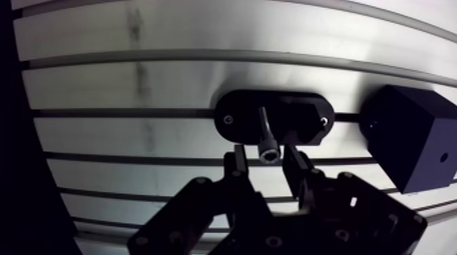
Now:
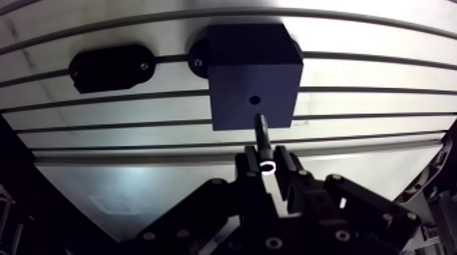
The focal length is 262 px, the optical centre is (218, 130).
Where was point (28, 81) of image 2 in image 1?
[121, 116]
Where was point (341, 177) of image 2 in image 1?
on the gripper
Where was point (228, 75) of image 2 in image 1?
[440, 129]
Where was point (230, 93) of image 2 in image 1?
[433, 148]
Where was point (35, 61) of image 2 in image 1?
[150, 85]
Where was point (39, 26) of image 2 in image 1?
[186, 33]
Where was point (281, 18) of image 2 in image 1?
[433, 86]
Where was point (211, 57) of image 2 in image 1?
[426, 110]
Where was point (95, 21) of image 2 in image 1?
[278, 50]
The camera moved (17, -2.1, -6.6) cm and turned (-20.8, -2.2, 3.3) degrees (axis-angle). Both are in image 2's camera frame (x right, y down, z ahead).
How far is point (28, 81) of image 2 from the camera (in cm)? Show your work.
In image 1: (121, 116)
Lens distortion: too large to triangulate
Depth by eye ≈ 27.2 cm
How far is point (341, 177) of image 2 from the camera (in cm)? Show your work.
In image 1: it moves with the camera, so can't triangulate
Depth by eye ≈ 13.1 cm
